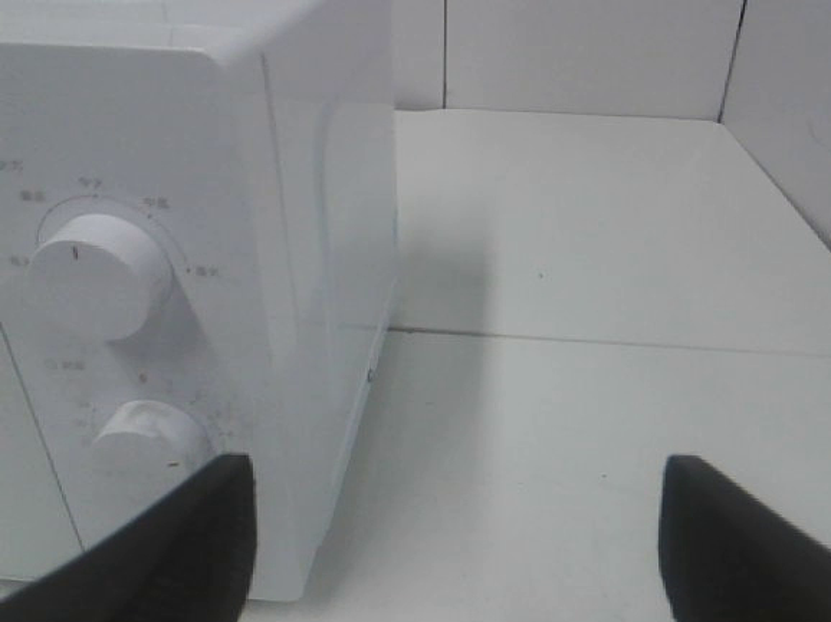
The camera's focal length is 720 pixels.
is the round button at <101, 276> on the gripper's right side
(Y/N) N
How far forward, along the gripper's axis, is the round button at <101, 276> from the tips of the jaws? In cm, please. approximately 11.0 cm
How much up-down offset separates the round button at <101, 276> from the TCP's approach line in the tool frame? In cm, please. up by 0.5 cm
